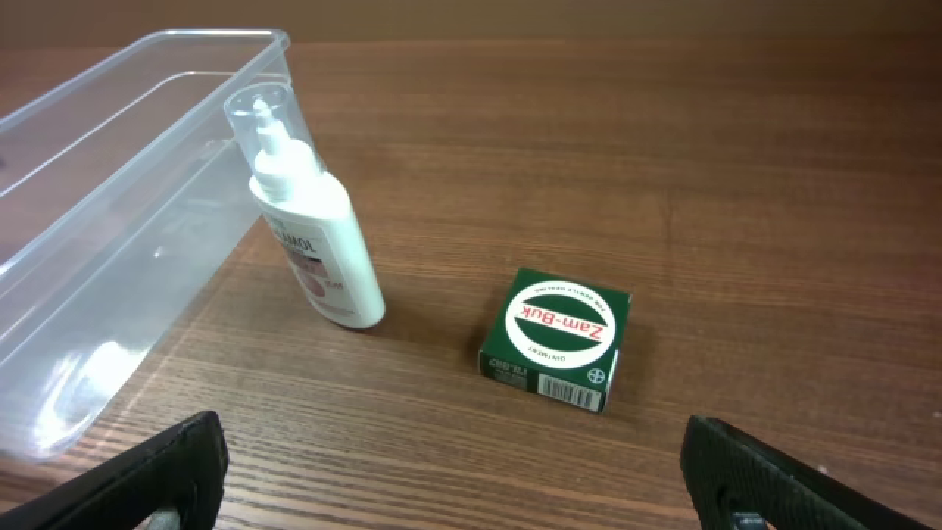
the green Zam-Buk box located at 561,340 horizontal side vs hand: right
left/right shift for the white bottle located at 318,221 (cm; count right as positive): -6.9
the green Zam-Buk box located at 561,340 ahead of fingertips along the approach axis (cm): 13.2
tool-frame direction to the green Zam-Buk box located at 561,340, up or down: down
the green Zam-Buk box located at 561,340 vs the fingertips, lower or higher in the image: higher
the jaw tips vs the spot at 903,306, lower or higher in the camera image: lower
